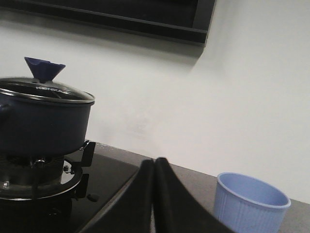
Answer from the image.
Q1. How much distance lies between the pot at 41,121 and the pale-blue ribbed cup at 249,203, point to point? No need to be exact. Reply in plain English.
A1. They're about 274 mm apart.

Q2. Which is nearer to the camera, would you say: the surface at 88,156 or the pale-blue ribbed cup at 249,203? Reply in plain English.
A2. The pale-blue ribbed cup at 249,203 is closer to the camera.

Q3. What is the distance between the camera and the pot at 41,121? No need to be exact. Reply in plain English.
A3. 325 mm.

Q4. Next: depth of the surface at 98,70 minus depth of the blue knob at 44,68. No need to be exact. Reply in plain English.
A4. It's 260 mm deeper.

Q5. what's the real distance the blue knob at 44,68 to the surface at 81,99
No need to be exact. Reply in plain English.
A5. Estimated: 71 mm.

Q6. distance from the surface at 137,121 to the surface at 98,70? No need to be exact. Reply in plain English.
A6. Roughly 169 mm in a straight line.

Q7. Camera distance of the surface at 137,121? No need to be exact. Reply in plain English.
A7. Around 627 mm.

